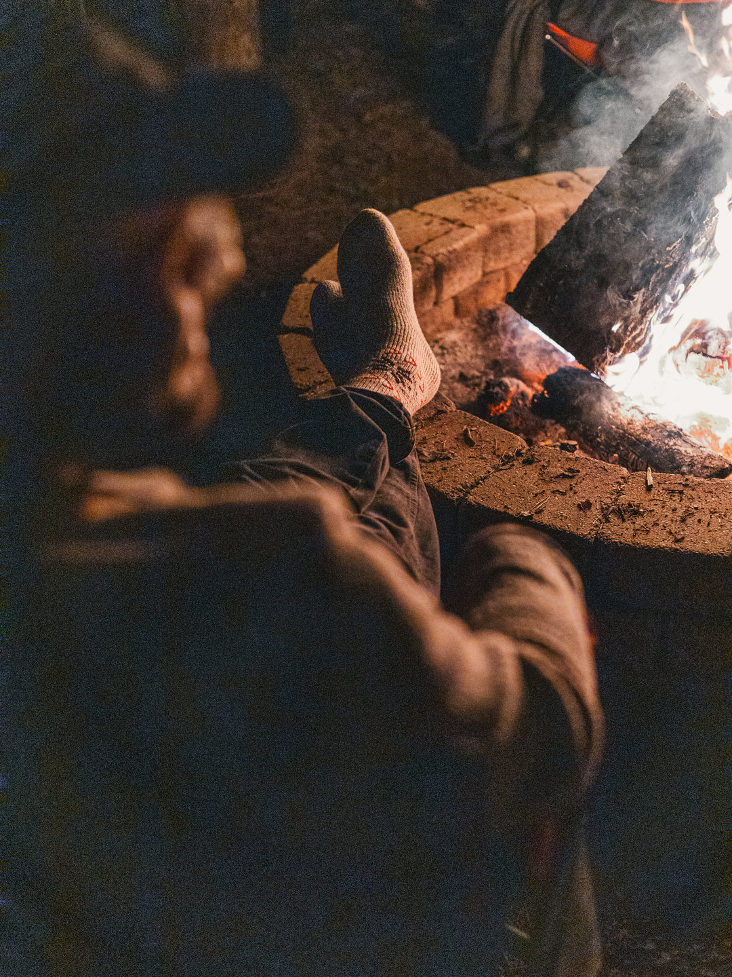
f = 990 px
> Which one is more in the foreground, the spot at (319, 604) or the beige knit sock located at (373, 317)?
It's the spot at (319, 604).
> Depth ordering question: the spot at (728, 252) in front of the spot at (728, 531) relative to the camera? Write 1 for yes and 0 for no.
0
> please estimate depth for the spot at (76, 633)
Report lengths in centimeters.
Looks like 61.5 cm.
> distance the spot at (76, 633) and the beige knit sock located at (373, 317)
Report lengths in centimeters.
Looks like 69.3 cm.
